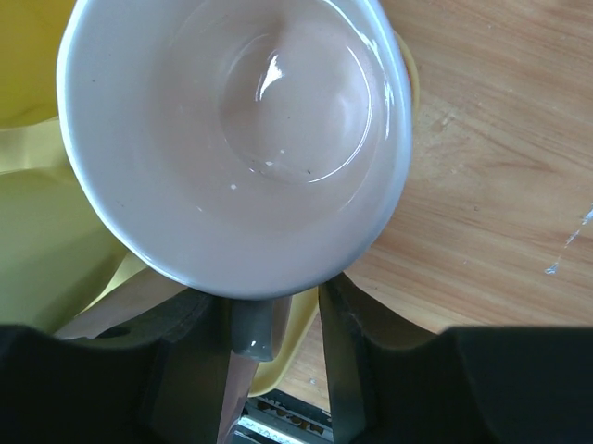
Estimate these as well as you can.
In this image, the depth of point column 415, row 287 is roughly 19 cm.
The distance of point column 206, row 50 from point column 254, row 22 is about 2 cm.
In the real scene, point column 282, row 203 and point column 219, row 240 are separated by 3 cm, point to point.
The scene depth at point column 219, row 240 is 11 cm.
The straight-line distance between point column 415, row 287 and point column 536, row 15 is 13 cm.
Measured from the camera, point column 536, row 15 is 14 cm away.
